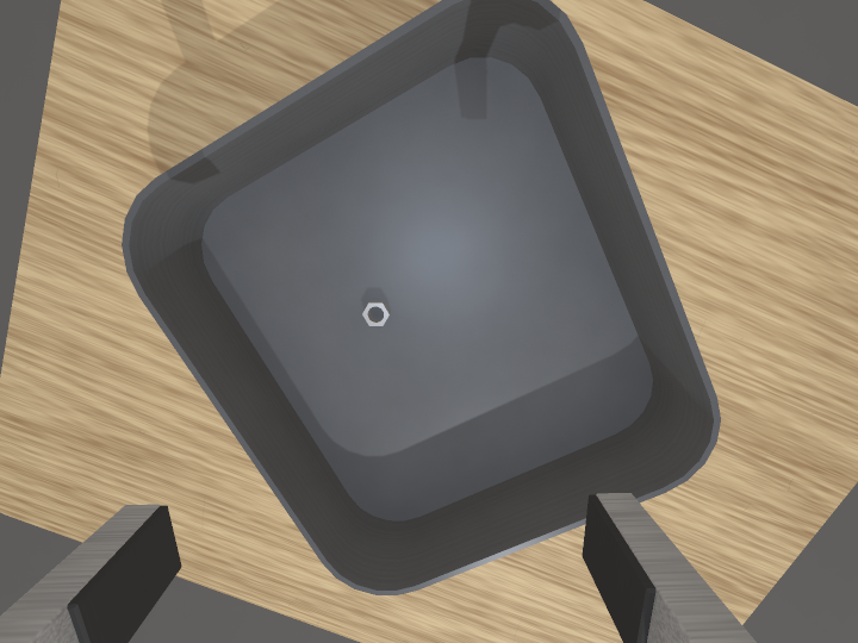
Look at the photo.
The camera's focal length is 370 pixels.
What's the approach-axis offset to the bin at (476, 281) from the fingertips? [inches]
Around 4.8 in forward.

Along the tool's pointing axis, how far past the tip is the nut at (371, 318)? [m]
0.121 m forward.

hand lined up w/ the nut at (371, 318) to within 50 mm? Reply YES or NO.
YES

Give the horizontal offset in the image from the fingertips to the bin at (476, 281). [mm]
Should be 39 mm to the right.

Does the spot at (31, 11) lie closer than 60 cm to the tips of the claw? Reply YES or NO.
YES

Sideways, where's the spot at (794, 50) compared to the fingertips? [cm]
About 18.7 cm to the right, I think.

